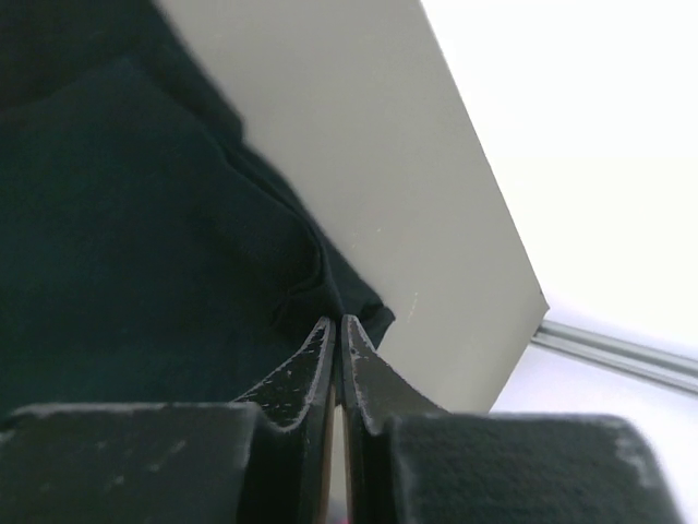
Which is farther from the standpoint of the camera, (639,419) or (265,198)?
(639,419)

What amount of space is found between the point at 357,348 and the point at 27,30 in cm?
21.0

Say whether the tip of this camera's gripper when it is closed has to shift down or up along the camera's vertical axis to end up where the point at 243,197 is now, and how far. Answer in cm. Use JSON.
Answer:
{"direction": "up", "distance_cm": 6.1}

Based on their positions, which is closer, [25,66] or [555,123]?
[25,66]

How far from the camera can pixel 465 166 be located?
396 mm

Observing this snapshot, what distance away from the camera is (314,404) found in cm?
7.5

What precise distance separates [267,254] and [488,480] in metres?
0.248

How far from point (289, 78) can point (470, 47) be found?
161 mm

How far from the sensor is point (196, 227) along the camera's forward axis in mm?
247

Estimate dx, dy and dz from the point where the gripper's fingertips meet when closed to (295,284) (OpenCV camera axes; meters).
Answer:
(-0.032, -0.008, 0.135)

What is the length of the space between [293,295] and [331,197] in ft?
0.251

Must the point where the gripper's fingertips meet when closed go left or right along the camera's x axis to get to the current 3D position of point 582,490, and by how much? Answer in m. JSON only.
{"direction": "right", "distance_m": 0.021}

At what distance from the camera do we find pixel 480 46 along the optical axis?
0.335 m

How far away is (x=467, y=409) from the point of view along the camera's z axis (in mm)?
467

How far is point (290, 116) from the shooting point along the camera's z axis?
0.912ft

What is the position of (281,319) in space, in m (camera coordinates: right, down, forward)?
(-0.044, 0.035, 0.283)

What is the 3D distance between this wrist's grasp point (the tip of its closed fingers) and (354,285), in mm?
181

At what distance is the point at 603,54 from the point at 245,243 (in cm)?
27.0

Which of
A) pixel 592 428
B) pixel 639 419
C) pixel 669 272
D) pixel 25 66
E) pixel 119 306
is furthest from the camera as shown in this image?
pixel 639 419

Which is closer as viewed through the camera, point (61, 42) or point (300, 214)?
point (61, 42)

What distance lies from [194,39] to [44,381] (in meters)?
0.198

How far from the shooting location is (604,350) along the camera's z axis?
516 mm

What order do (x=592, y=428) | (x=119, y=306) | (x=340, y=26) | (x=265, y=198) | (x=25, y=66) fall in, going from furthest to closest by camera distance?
1. (x=340, y=26)
2. (x=265, y=198)
3. (x=119, y=306)
4. (x=25, y=66)
5. (x=592, y=428)

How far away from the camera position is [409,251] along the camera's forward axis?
1.207 ft

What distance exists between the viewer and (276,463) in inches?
1.57

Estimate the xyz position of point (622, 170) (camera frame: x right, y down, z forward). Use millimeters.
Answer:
(221, -77, 343)

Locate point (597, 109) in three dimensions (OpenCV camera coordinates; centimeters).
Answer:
(18.6, -11.7, 31.7)
